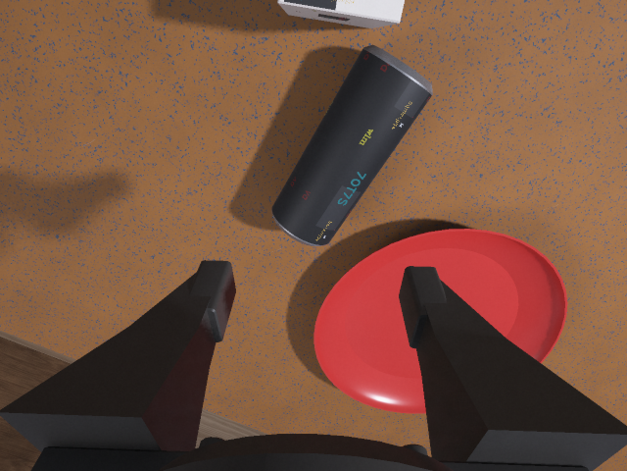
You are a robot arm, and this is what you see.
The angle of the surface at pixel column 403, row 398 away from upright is 53°.
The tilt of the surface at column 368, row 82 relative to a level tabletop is 38°.
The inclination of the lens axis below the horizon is 61°.
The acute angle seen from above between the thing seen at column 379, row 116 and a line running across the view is 60°.
